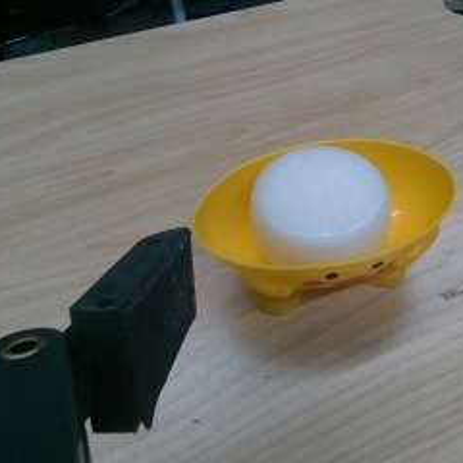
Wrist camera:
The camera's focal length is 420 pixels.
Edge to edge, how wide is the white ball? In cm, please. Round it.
6
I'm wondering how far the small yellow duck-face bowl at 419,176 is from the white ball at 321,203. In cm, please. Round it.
7
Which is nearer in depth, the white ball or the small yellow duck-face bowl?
white ball
